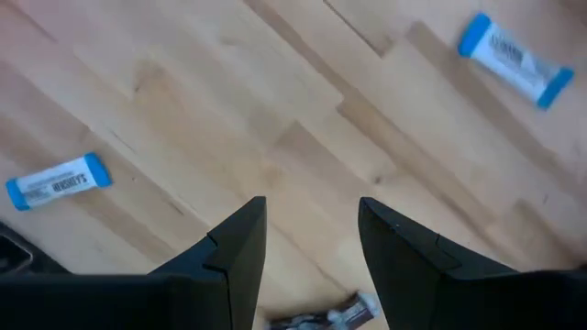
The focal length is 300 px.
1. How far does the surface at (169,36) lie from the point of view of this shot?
Roughly 25.2 cm
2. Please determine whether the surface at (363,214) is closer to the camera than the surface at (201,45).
Yep
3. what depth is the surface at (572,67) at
Roughly 24.4 cm
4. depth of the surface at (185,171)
Roughly 27.8 cm
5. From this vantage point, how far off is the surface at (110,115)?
Roughly 27.0 cm
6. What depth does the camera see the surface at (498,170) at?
Roughly 26.6 cm
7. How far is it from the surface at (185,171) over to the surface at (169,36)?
Roughly 11.9 cm
